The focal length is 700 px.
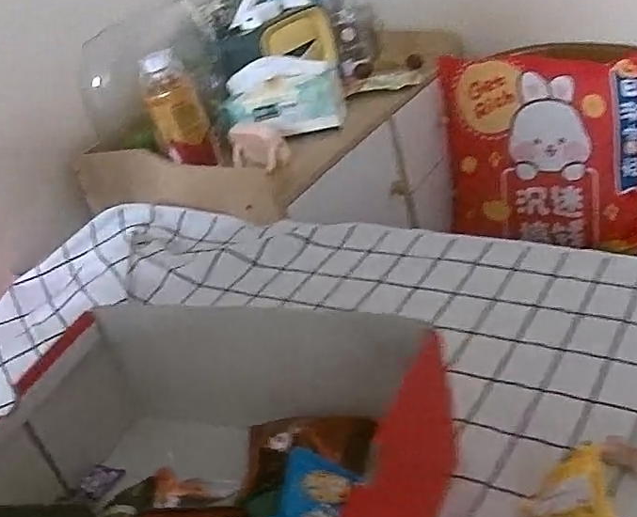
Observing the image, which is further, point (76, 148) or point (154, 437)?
point (76, 148)

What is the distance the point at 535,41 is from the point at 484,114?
0.613 feet

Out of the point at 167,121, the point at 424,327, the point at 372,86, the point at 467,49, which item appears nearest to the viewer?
the point at 424,327

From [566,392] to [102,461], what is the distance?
0.353m

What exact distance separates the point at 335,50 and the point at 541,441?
2.820ft

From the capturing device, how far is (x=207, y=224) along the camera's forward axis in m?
0.817

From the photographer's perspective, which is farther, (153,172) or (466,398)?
(153,172)

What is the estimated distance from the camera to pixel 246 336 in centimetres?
46.2

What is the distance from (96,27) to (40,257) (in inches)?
13.72

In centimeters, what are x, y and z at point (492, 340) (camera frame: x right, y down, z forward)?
(13.5, 6.1, 52.9)

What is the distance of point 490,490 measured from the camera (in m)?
0.405

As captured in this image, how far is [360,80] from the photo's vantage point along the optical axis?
1095 millimetres

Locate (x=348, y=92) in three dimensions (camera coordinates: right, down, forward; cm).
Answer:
(4.7, -25.6, 105.8)

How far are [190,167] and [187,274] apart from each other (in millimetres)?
163

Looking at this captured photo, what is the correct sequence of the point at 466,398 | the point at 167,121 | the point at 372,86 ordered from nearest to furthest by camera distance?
the point at 466,398, the point at 167,121, the point at 372,86

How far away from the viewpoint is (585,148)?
1.012m

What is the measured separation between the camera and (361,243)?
0.710m

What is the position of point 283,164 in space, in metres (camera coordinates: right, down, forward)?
(-0.043, -0.118, 0.869)

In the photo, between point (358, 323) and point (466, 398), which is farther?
point (466, 398)

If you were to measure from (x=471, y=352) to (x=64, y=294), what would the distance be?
432mm

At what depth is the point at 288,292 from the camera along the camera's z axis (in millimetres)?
665

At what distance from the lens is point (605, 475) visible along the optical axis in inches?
15.31

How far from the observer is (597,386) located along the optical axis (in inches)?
18.00
